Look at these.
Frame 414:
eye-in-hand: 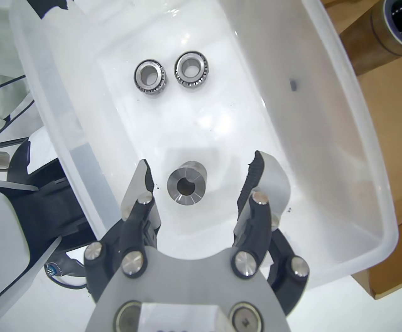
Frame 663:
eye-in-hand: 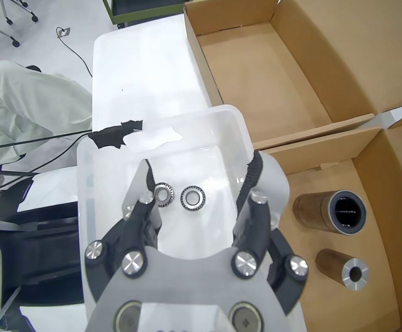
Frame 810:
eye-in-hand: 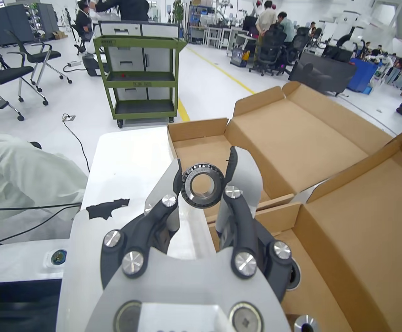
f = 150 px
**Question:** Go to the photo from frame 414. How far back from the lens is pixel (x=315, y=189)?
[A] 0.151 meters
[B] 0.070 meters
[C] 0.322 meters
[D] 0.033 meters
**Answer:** A

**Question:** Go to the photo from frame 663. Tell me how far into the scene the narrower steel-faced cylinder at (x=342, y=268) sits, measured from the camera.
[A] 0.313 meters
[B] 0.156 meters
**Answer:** B

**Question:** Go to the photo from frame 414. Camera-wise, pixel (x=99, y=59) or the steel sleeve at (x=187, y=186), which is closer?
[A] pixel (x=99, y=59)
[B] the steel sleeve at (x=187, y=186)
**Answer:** B

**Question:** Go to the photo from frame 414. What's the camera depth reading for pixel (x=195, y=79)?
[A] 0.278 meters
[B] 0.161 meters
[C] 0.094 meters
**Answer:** B

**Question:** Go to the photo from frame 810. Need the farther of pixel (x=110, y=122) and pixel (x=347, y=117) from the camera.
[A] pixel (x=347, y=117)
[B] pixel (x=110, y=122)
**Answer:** B

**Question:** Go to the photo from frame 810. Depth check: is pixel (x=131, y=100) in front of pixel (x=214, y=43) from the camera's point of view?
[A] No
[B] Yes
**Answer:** B

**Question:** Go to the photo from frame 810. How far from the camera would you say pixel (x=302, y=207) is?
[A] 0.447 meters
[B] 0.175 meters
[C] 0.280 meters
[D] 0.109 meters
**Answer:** C

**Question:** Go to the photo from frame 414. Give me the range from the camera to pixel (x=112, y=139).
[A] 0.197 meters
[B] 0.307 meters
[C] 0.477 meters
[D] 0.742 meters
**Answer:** A

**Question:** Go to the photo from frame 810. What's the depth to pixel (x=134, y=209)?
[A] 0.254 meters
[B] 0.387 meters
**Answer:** A

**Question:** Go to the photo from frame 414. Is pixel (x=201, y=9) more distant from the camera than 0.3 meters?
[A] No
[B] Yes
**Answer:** A

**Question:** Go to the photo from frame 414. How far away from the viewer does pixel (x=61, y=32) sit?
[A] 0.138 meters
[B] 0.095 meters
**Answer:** A

